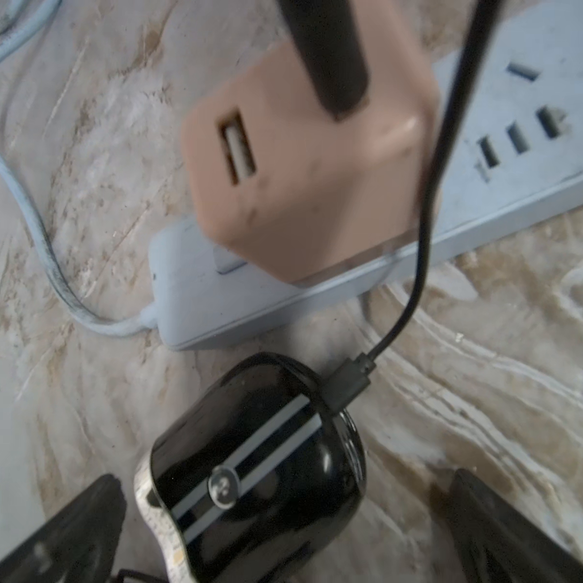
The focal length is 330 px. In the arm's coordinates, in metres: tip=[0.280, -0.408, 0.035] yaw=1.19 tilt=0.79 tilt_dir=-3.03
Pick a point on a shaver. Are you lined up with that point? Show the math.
Shaver: pixel (253, 470)
Where the gripper would land if lowered vertically: (285, 488)
Offset right in the picture: about -0.003 m
Offset up in the picture: about 0.006 m
Picture right, in the arm's axes = (cos(yaw), sin(yaw)) = (cos(1.19), sin(1.19)) = (0.372, 0.928)
Picture up, in the arm's axes = (-sin(yaw), cos(yaw)) = (-0.928, 0.372)
Move = offset right * picture right + offset up * picture up = -0.003 * (0.372, 0.928) + 0.006 * (-0.928, 0.372) = (-0.007, -0.001) m
New position = tip + move = (0.280, -0.408) + (-0.007, -0.001) = (0.273, -0.409) m
Distance to move = sqrt((-0.007)^2 + (-0.001)^2) = 0.007 m
Lined up (within 0.02 m)? 0.007 < 0.02, so yes
